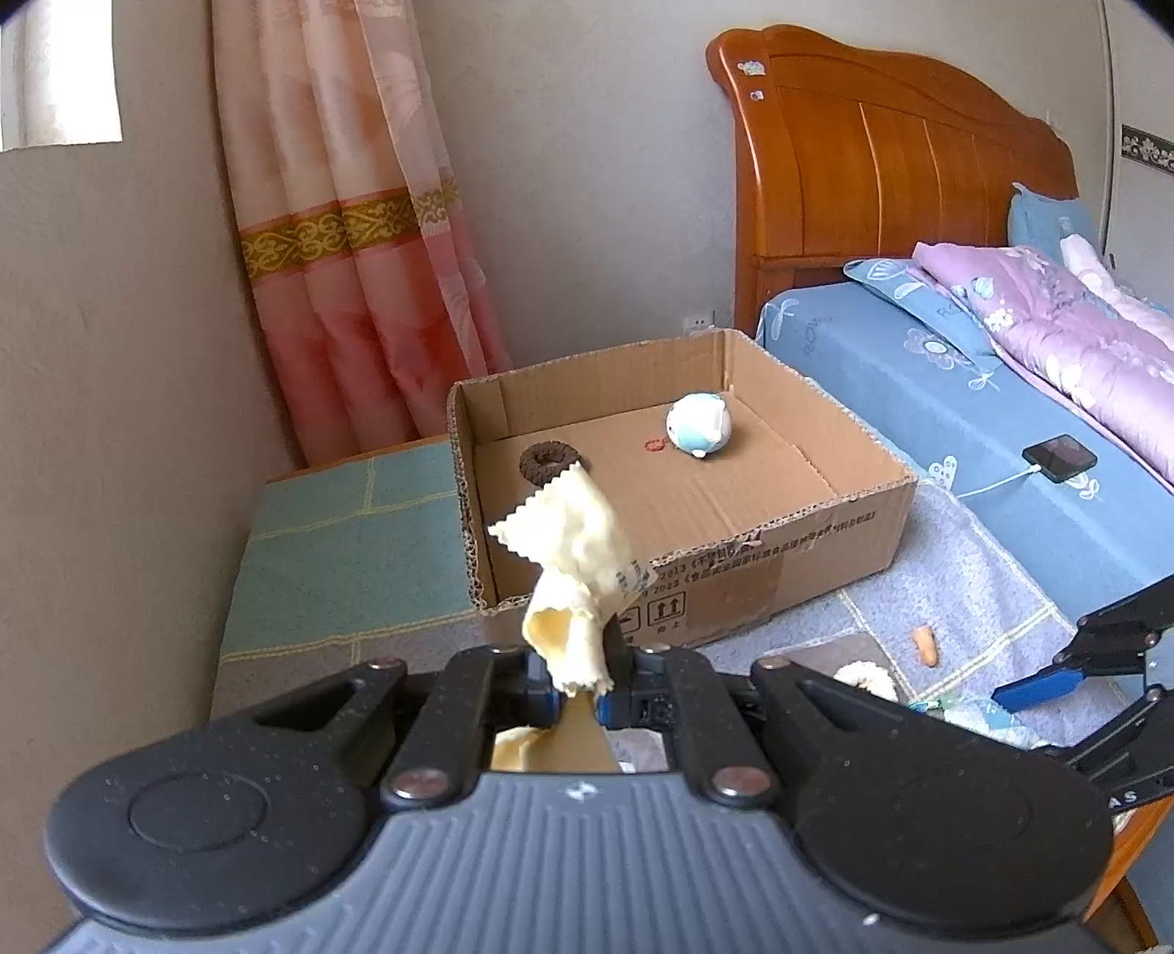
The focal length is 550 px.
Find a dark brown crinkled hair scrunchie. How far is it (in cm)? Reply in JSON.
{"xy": [544, 459], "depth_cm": 41.2}
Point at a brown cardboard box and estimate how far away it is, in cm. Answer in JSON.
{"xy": [776, 534], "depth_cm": 25.2}
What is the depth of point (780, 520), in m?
0.251
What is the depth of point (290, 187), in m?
0.511
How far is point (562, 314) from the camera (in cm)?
114.6
